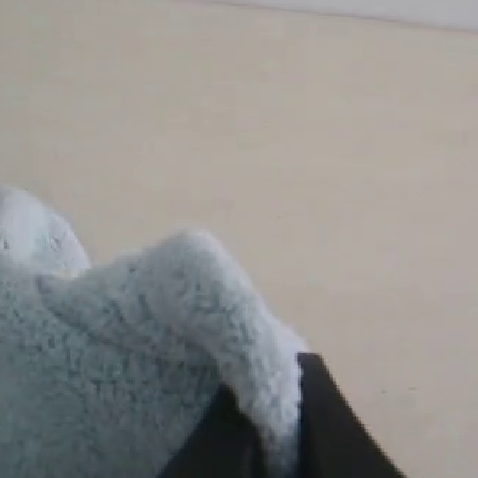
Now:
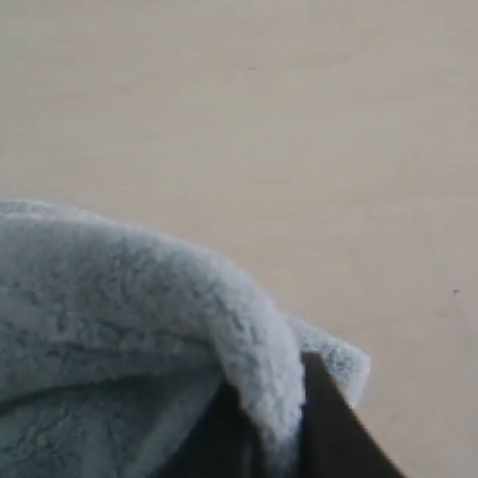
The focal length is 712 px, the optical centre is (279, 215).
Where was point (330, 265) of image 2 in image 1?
[338, 356]
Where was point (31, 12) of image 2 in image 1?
[166, 143]
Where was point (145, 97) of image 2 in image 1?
[233, 217]
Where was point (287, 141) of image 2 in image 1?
[321, 265]
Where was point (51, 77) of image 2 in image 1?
[174, 191]
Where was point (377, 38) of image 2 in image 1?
[390, 205]
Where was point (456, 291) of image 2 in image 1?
[416, 390]
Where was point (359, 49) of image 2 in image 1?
[378, 211]
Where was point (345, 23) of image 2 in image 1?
[371, 191]
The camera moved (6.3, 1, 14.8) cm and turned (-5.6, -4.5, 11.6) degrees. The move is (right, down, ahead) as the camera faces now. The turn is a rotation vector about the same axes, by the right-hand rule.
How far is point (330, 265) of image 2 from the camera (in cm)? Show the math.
Same point in image 1: (338, 356)
Lens distortion: small
Corrected for the turn = (338, 356) rotated by (5.6, 4.5, -11.6) degrees = (413, 266)
Parallax in x = 413 - 330 = 83 px
Pixels from centre = 413 - 279 = 134 px
Depth = (focal length · move right - pixels from centre · move ahead) / parallax = (712 · 6.3 - 134 · 14.8) / 83 = (4485.6 - 1983.2) / 83 = 2502.4 / 83 = 30.1 cm
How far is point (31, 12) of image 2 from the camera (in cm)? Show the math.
Same point in image 1: (166, 143)
Lens distortion: small
Corrected for the turn = (166, 143) rotated by (5.6, 4.5, -11.6) degrees = (202, 92)
Parallax in x = 202 - 31 = 171 px
Pixels from centre = 202 - 279 = -77 px
Depth = (focal length · move right - pixels from centre · move ahead) / parallax = (712 · 6.3 - (-77) · 14.8) / 171 = (4485.6 - (-1139.6)) / 171 = 5625.2 / 171 = 32.9 cm
